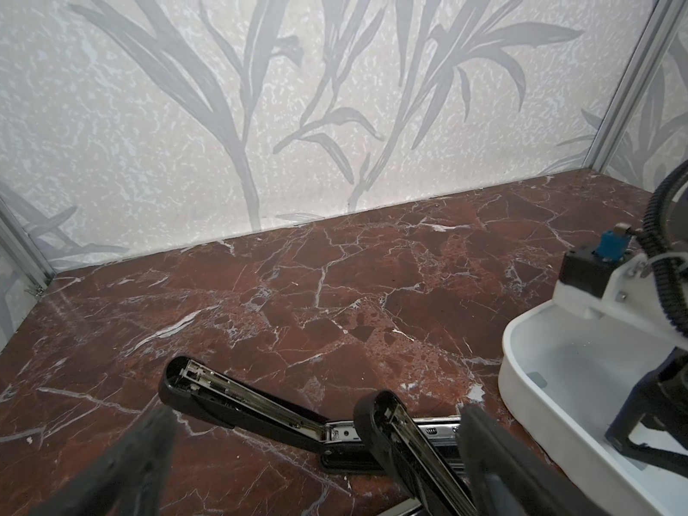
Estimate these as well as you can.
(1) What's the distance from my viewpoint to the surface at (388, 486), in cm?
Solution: 24.6 centimeters
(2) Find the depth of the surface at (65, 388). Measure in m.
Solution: 0.302 meters
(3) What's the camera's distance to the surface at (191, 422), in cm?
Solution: 27.9 centimeters
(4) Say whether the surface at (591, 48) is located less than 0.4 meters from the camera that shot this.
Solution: No
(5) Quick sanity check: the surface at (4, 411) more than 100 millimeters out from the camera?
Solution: Yes
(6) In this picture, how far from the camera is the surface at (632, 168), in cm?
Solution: 70.5 centimeters
